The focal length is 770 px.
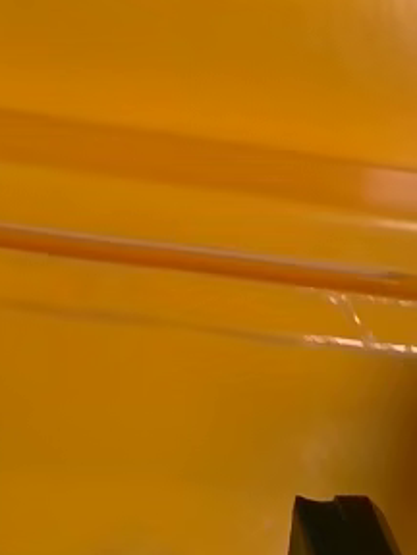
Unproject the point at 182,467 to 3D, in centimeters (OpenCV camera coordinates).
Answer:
(-1.0, 6.7, 28.9)

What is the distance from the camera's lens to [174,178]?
20.1cm

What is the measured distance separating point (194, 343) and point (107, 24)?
0.375 feet

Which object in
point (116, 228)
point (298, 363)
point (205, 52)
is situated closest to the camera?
point (116, 228)

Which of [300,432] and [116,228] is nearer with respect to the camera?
[116,228]

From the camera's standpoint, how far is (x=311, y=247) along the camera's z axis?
0.656ft

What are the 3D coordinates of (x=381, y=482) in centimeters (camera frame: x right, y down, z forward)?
(6.3, 7.4, 30.6)

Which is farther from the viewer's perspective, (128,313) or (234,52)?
(234,52)

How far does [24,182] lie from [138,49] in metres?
0.08

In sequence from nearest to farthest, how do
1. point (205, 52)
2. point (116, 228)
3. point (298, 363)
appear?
point (116, 228) < point (205, 52) < point (298, 363)

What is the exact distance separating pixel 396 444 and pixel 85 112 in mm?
168

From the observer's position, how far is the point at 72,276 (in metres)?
0.19

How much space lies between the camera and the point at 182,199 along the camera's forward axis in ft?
0.63

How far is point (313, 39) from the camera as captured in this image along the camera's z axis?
0.809ft

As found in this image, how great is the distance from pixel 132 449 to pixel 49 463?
3.0 centimetres

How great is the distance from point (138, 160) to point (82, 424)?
10.9 centimetres

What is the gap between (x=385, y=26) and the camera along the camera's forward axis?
0.25m

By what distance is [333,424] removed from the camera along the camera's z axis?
0.29 m

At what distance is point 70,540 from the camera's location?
0.29 meters

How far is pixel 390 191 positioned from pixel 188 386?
9.9 cm

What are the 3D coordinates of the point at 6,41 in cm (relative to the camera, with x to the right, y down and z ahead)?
(-6.3, -7.4, 22.8)

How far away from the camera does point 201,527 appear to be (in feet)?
0.98
